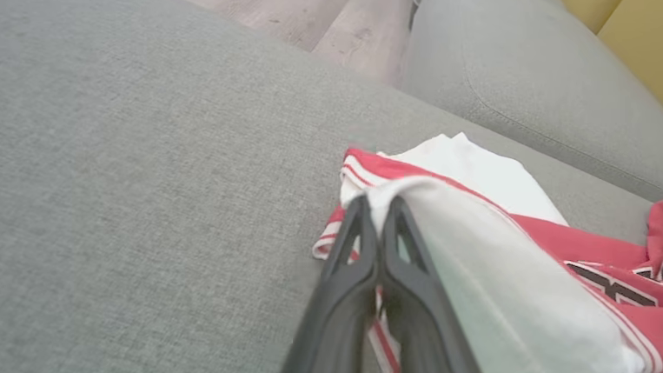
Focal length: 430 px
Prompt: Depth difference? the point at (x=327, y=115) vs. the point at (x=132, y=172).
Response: 3.7 inches

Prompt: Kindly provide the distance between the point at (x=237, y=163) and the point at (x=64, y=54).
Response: 5.3 inches

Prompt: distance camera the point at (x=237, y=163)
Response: 9.5 inches

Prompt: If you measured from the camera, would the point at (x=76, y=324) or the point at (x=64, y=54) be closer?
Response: the point at (x=76, y=324)

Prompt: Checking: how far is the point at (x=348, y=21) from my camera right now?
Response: 60.3 inches

